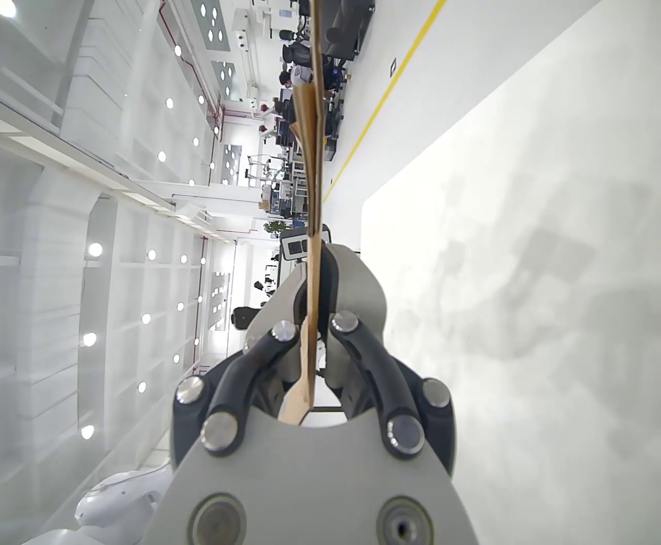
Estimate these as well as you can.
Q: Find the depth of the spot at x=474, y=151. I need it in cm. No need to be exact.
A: approx. 31 cm
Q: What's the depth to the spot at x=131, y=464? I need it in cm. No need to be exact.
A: approx. 426 cm
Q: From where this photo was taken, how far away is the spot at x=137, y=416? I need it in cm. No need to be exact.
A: approx. 482 cm
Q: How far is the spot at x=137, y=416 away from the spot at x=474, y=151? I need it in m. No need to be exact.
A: approx. 7.02 m
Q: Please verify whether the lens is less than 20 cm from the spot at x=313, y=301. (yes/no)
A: yes
